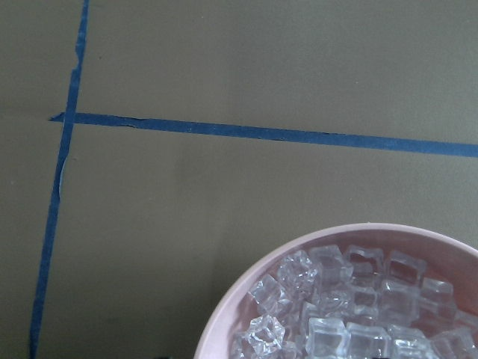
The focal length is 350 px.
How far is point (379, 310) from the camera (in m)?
0.22
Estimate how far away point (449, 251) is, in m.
0.19
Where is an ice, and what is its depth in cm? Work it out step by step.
Location: (369, 340)
Edges: (349, 340), (390, 340)
Apparent size = 390 − 349 = 41 px
Real size ≈ 2.5 cm
Distance = focal length × real size ÷ apparent size = 350 × 2.5 ÷ 41 = 21.3 cm
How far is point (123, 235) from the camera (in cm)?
30.1
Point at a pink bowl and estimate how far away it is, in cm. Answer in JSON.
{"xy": [452, 259], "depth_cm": 20.3}
